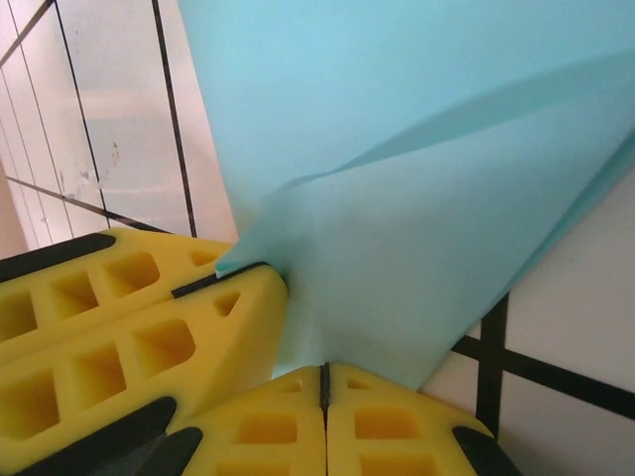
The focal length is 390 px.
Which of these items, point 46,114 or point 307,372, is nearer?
point 307,372

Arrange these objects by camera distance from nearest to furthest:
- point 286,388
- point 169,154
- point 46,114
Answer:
1. point 286,388
2. point 169,154
3. point 46,114

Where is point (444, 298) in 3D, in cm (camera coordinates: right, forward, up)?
(2.2, 6.6, -1.0)

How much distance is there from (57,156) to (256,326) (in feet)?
0.796

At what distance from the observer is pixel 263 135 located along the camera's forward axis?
0.297 feet

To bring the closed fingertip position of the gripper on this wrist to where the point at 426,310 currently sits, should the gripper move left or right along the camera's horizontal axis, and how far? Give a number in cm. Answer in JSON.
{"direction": "right", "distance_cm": 1.7}

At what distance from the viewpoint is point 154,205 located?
15.1 centimetres

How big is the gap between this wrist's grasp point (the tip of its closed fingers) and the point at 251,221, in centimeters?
4.6

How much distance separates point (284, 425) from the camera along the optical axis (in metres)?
0.070

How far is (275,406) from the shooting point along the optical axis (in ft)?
0.231

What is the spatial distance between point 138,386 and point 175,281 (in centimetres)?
2.3

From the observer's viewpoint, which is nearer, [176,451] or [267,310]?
[176,451]

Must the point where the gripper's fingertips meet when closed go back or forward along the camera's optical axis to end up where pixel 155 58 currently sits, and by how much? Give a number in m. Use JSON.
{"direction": "forward", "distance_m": 0.026}

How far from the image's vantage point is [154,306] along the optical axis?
3.19 inches

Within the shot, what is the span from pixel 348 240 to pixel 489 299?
29 mm

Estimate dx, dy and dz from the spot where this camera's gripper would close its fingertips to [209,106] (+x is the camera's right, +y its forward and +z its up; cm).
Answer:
(-3.1, 1.1, 7.1)

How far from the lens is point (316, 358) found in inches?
3.86

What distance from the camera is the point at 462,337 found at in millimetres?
66

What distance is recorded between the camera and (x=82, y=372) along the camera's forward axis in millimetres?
72

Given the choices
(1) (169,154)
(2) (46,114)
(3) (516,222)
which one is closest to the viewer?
(3) (516,222)

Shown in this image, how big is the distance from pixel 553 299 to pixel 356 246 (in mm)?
35

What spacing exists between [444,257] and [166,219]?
113 mm

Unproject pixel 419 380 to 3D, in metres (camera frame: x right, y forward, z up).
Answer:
(0.020, 0.075, -0.027)

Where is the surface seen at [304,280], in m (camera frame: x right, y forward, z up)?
(-0.003, 0.094, -0.009)

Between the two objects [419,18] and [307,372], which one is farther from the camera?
[307,372]

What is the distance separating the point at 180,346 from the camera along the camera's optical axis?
0.084 meters

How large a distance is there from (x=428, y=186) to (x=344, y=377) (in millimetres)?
43
